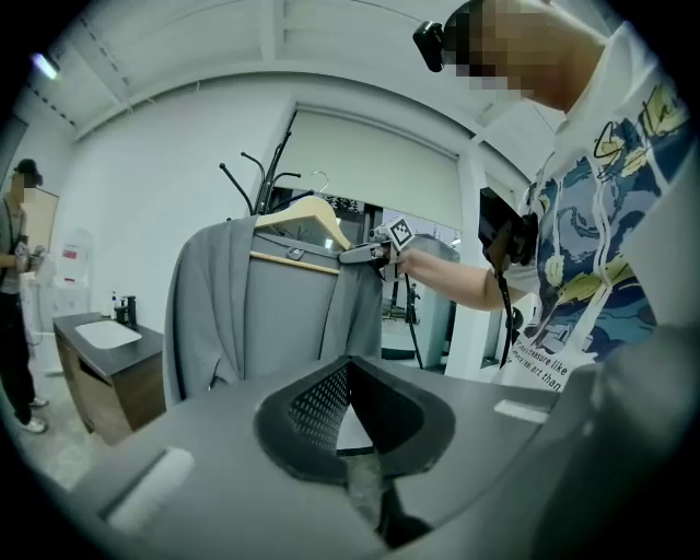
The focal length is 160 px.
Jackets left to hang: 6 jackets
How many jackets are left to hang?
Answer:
There are 6 jackets left to hang.
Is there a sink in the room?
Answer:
Yes, there is a white sink set into a dark countertop on the left.
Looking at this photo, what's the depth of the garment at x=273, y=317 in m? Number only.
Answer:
0.309
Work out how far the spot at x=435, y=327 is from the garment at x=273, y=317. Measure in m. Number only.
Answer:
1.464
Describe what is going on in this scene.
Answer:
A person in a colourful patterned top is holding up a grey jacket on a hanger in a white-walled room. A sink on a dark-topped cabinet is to the left, and another person in a dark hat stands near the left edge. A black coat stand is behind the jacket.
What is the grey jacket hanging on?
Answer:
A wooden hanger
